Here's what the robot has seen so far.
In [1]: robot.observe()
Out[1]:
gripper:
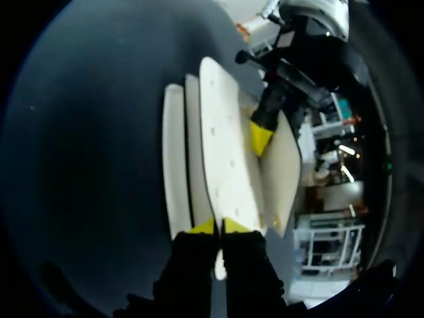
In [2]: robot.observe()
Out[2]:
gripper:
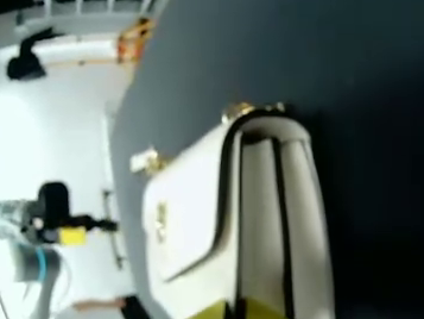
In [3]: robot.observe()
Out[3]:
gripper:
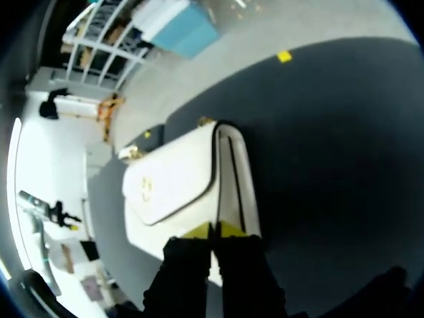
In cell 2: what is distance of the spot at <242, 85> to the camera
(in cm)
The camera is 19.0 centimeters from the spot at <242, 85>.
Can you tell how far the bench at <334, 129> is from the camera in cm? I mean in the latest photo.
10.7 centimeters.
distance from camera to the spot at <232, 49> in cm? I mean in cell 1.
About 30.9 centimeters from the camera.
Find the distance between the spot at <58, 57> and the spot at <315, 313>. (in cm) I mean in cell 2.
About 351.2 centimeters apart.
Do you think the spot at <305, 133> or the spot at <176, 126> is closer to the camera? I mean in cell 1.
That would be the spot at <176, 126>.
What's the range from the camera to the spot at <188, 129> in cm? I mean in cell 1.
The camera is 15.1 centimeters from the spot at <188, 129>.
